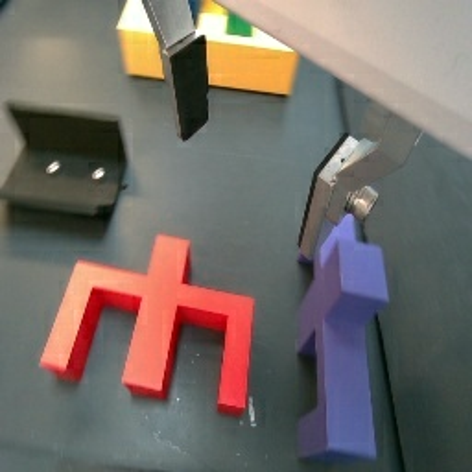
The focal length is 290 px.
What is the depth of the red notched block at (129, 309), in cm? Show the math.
Physical span ~ 15.5 cm
Edge pixels: (64, 295), (250, 337)
Span in the image = sqrt((250 - 64)**2 + (337 - 295)**2) = 191 px
Distance = focal length * physical span / span in the image = 290 * 15.5 / 191 = 23.5 cm
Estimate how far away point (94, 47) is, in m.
0.429
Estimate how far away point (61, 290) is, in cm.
27.0
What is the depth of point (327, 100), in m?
0.417
